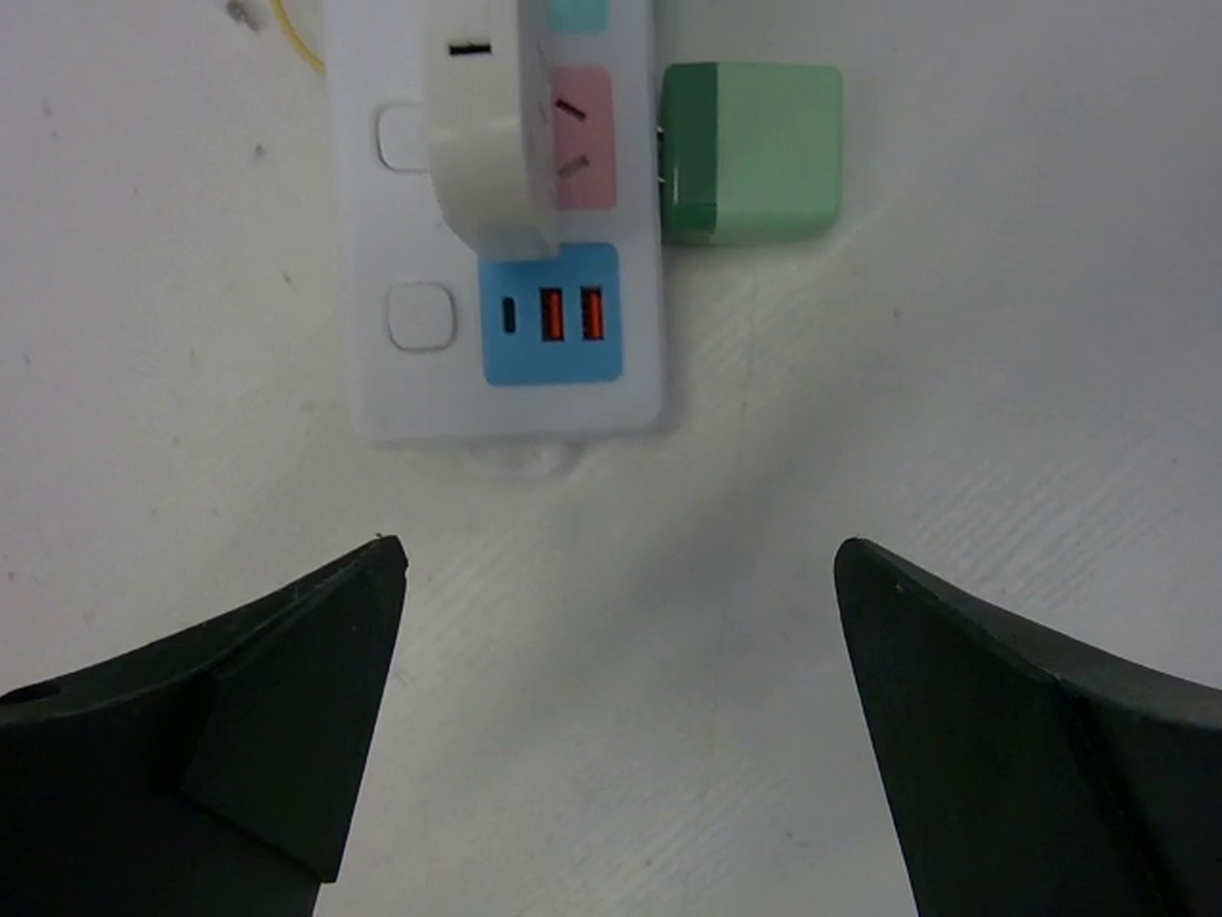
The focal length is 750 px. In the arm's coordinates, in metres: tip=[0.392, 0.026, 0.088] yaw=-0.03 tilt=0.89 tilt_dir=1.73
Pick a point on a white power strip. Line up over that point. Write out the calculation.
White power strip: at (505, 363)
Where the gripper would land: (678, 529)
Offset right in the picture ≈ -0.034 m
Offset up in the picture ≈ 0.043 m
Picture right, in the arm's axes = (cos(yaw), sin(yaw)) = (cos(-0.03), sin(-0.03)) = (1.000, -0.030)
Picture up, in the arm's axes = (-sin(yaw), cos(yaw)) = (0.030, 1.000)
Move = offset right × picture right + offset up × picture up = -0.034 × (1.000, -0.030) + 0.043 × (0.030, 1.000) = (-0.033, 0.044) m
Goal = tip + move = (0.392, 0.026) + (-0.033, 0.044) = (0.359, 0.070) m
Distance to move = √((-0.033)² + 0.044²) = 0.055 m
Lined up to begin with (within 0.02 m)? 0.055 ≥ 0.02, so no
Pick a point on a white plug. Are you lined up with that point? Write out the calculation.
White plug: at (493, 144)
Where the gripper would land: (678, 529)
Offset right in the picture ≈ -0.015 m
Offset up in the picture ≈ 0.072 m
Picture right, in the arm's axes = (cos(yaw), sin(yaw)) = (cos(-0.03), sin(-0.03)) = (1.000, -0.030)
Picture up, in the arm's axes = (-sin(yaw), cos(yaw)) = (0.030, 1.000)
Move = offset right × picture right + offset up × picture up = -0.015 × (1.000, -0.030) + 0.072 × (0.030, 1.000) = (-0.013, 0.072) m
Goal = tip + move = (0.392, 0.026) + (-0.013, 0.072) = (0.379, 0.098) m
Distance to move = √((-0.013)² + 0.072²) = 0.073 m
Lined up (within 0.02 m)? 0.073 ≥ 0.02, so no
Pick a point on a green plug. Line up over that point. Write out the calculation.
Green plug: at (749, 153)
Where the gripper would land: (678, 529)
Offset right in the picture ≈ 0.022 m
Offset up in the picture ≈ 0.095 m
Picture right, in the arm's axes = (cos(yaw), sin(yaw)) = (cos(-0.03), sin(-0.03)) = (1.000, -0.030)
Picture up, in the arm's axes = (-sin(yaw), cos(yaw)) = (0.030, 1.000)
Move = offset right × picture right + offset up × picture up = 0.022 × (1.000, -0.030) + 0.095 × (0.030, 1.000) = (0.025, 0.094) m
Goal = tip + move = (0.392, 0.026) + (0.025, 0.094) = (0.417, 0.120) m
Distance to move = √(0.025² + 0.094²) = 0.097 m
Lined up to begin with (within 0.02 m)? 0.097 ≥ 0.02, so no
